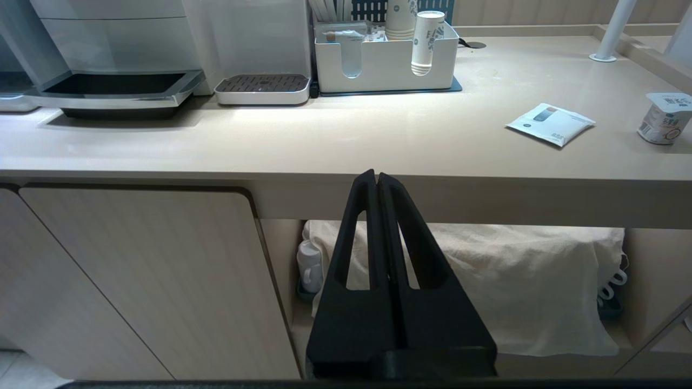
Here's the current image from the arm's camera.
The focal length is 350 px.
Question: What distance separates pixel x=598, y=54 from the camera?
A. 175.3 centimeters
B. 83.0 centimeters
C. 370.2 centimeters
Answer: B

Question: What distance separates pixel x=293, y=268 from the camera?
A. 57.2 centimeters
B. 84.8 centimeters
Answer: B

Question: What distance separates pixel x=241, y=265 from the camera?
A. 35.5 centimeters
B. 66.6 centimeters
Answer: B

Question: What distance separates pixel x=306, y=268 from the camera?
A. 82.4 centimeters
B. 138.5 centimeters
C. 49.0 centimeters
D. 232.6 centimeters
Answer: A

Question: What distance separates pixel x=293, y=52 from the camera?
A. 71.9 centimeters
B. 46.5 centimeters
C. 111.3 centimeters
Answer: A

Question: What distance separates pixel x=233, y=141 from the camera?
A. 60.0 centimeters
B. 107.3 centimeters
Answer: A

